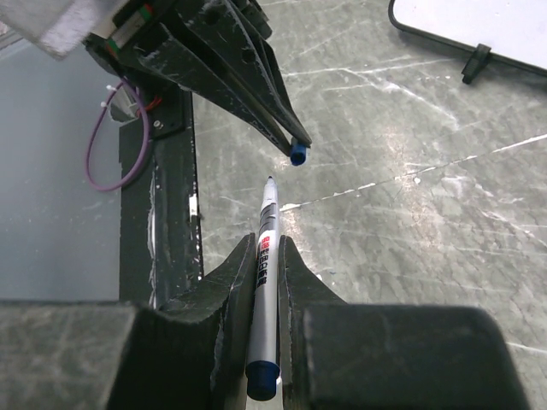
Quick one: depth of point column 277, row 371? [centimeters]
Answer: Roughly 9.6 centimeters.
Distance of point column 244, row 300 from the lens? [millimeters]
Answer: Roughly 100 millimeters.
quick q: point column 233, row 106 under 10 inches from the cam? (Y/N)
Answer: Y.
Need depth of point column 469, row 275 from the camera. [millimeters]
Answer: Roughly 303 millimeters.
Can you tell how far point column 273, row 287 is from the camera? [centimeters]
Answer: Roughly 12.3 centimeters.
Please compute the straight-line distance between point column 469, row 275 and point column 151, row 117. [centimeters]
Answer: Roughly 45.4 centimeters.
